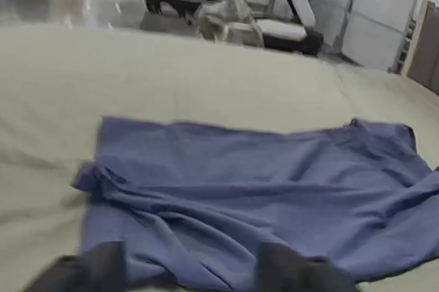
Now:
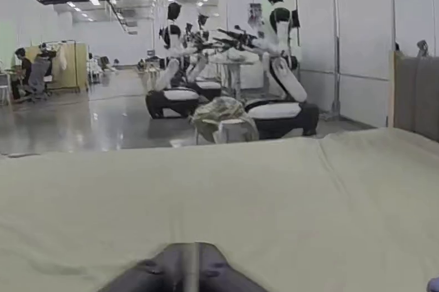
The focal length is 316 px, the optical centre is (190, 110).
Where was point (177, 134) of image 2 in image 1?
[173, 31]
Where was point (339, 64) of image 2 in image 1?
[352, 3]
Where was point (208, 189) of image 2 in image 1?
[218, 88]
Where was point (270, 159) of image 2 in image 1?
[281, 71]
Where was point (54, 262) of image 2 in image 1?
[21, 149]
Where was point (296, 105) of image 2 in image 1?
[302, 29]
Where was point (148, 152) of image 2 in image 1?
[147, 37]
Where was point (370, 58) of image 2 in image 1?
[387, 5]
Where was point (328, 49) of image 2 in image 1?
out of view
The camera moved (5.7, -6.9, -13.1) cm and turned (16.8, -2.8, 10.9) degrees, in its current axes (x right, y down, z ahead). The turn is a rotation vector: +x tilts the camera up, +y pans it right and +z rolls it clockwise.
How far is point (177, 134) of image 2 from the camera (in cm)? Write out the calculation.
Match in image 1: (173, 31)
Lens distortion: small
Without the rotation = (173, 31) rotated by (-16.8, 2.8, -10.9) degrees = (183, 128)
Disparity in x = 183 - 177 = 6 px, too small to triangulate
Depth ≈ 350.0 cm
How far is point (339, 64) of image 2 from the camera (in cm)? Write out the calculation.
Match in image 1: (352, 3)
Lens distortion: too large to triangulate
Depth ≈ 356.3 cm
